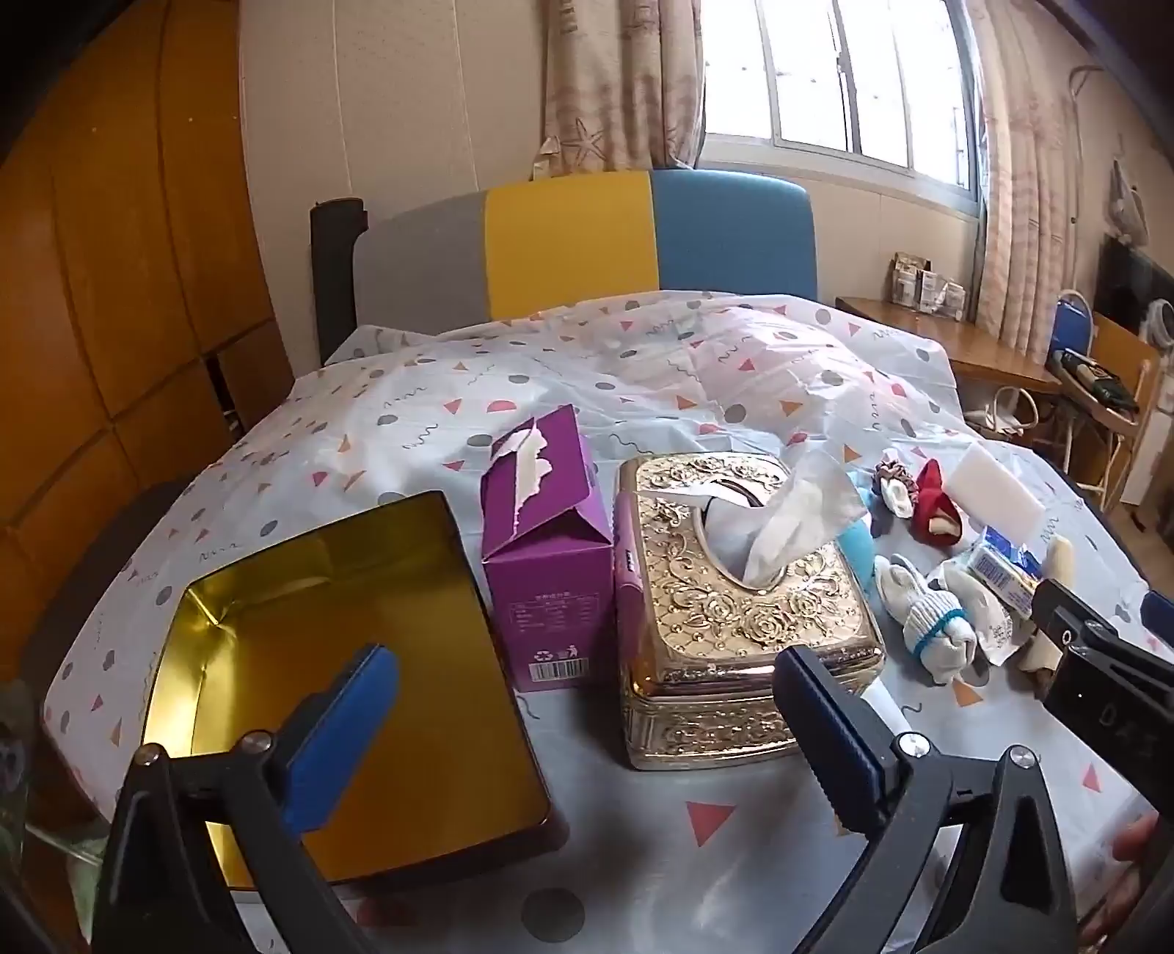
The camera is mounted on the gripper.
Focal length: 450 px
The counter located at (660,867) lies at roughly 171 mm from the camera.
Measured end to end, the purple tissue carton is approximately 158 mm.
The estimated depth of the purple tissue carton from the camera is 196 mm.
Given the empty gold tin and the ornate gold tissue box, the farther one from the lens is the empty gold tin.
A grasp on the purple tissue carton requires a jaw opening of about 59 mm.
